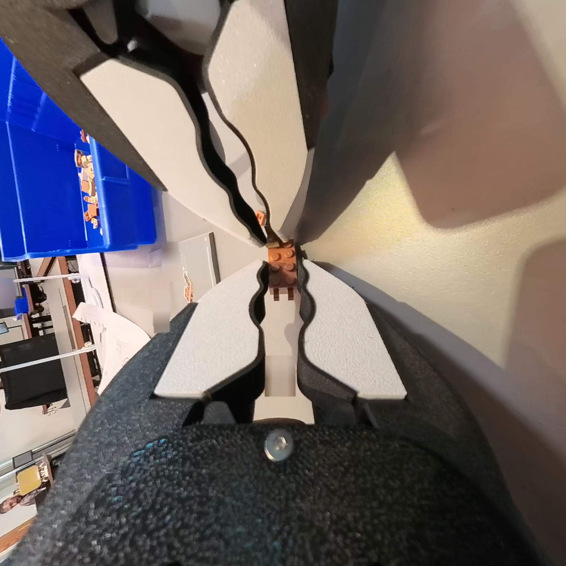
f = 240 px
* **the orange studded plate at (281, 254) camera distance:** 0.140 m.
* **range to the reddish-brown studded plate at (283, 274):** 0.134 m.
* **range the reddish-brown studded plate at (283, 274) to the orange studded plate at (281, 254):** 0.014 m.
